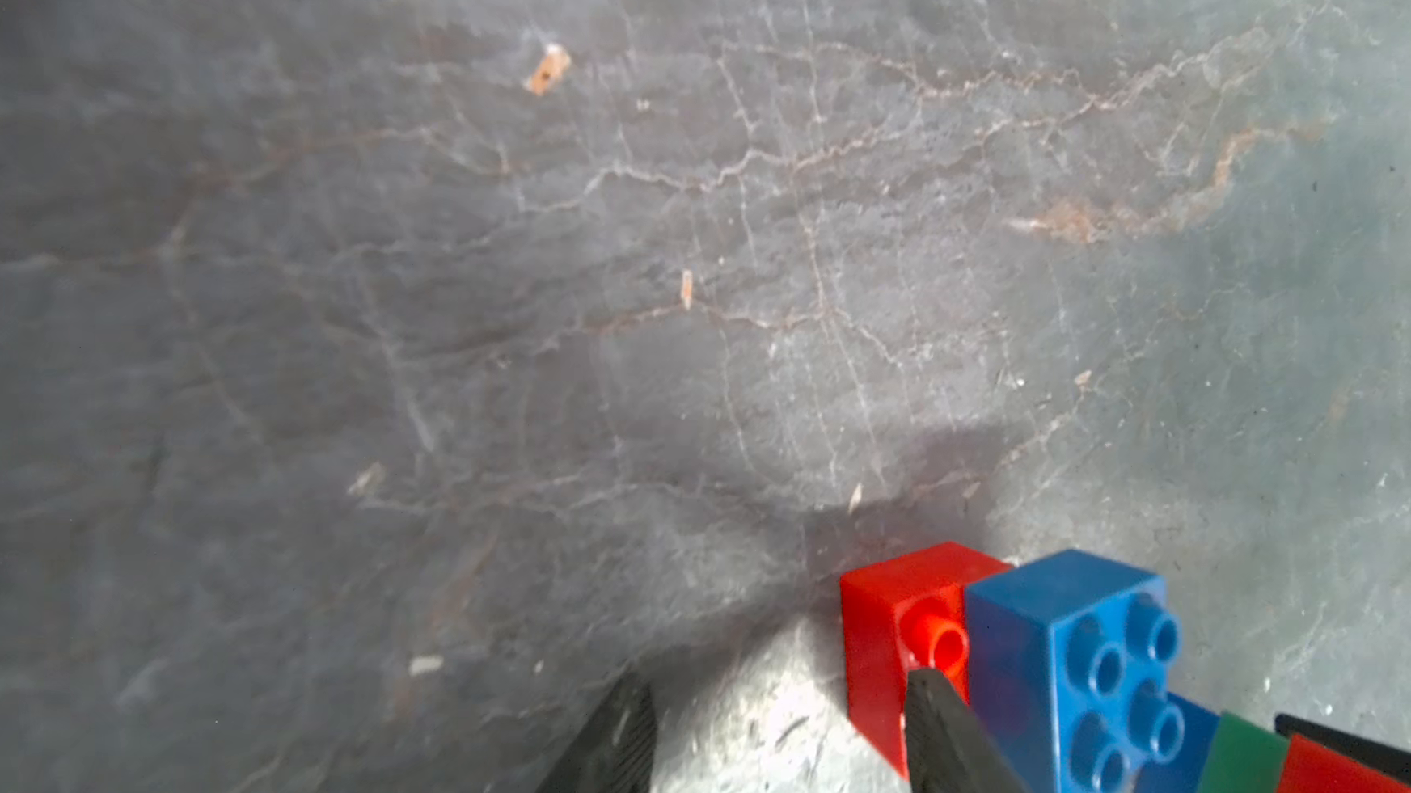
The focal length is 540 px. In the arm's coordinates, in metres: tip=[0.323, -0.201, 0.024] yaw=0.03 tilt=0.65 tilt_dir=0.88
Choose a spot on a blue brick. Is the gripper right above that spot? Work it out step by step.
Blue brick: at (1076, 666)
Where the gripper would land: (744, 676)
Offset right in the image ≈ 0.044 m
Offset up in the image ≈ 0.009 m
Image right, in the arm's axes = (cos(yaw), sin(yaw)) = (cos(0.03), sin(0.03)) = (1.000, 0.030)
Image up, in the arm's axes = (-sin(yaw), cos(yaw)) = (-0.030, 1.000)
Move = offset right × image right + offset up × image up = 0.044 × (1.000, 0.030) + 0.009 × (-0.030, 1.000) = (0.044, 0.010) m
New position = tip + move = (0.323, -0.201) + (0.044, 0.010) = (0.367, -0.191) m
Distance to move = √(0.044² + 0.010²) = 0.045 m
Lined up (within 0.02 m)? 0.045 ≥ 0.02, so no
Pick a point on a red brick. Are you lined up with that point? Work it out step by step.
Red brick: at (874, 642)
Where the gripper would land: (744, 676)
Offset right in the image ≈ 0.023 m
Offset up in the image ≈ 0.006 m
Image right, in the arm's axes = (cos(yaw), sin(yaw)) = (cos(0.03), sin(0.03)) = (1.000, 0.030)
Image up, in the arm's axes = (-sin(yaw), cos(yaw)) = (-0.030, 1.000)
Move = offset right × image right + offset up × image up = 0.023 × (1.000, 0.030) + 0.006 × (-0.030, 1.000) = (0.023, 0.007) m
New position = tip + move = (0.323, -0.201) + (0.023, 0.007) = (0.346, -0.194) m
Distance to move = √(0.023² + 0.007²) = 0.024 m
Lined up (within 0.02 m)? 0.024 ≥ 0.02, so no
